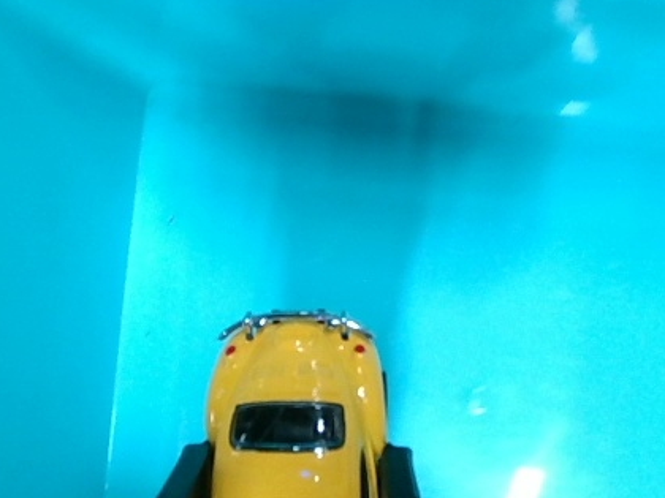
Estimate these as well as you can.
<question>Tell me how far into the scene the turquoise bin near <22, 195> sits, measured from the camera. In mm, please.</question>
<answer>189</answer>
<question>For the surface at <504, 195> and the yellow beetle car near <293, 486>, which is farther from the camera?</question>
<answer>surface at <504, 195></answer>
<question>Camera distance of the surface at <540, 29>? In mm, please.</question>
<answer>147</answer>
<question>Estimate the camera's range to the surface at <70, 399>. In mm, please.</question>
<answer>226</answer>
<question>What depth would a depth sensor at the camera report for the surface at <426, 21>? In mm, please.</question>
<answer>151</answer>
<question>Given the surface at <133, 226> and the surface at <548, 54>, return the one farther from the camera.</question>
<answer>surface at <133, 226></answer>
<question>Distance of the surface at <281, 408> from the lens? In mm, please.</question>
<answer>142</answer>
<question>What's the distance between the yellow beetle car near <293, 486> and the turquoise bin near <22, 195>? In mm, please.</question>
<answer>122</answer>
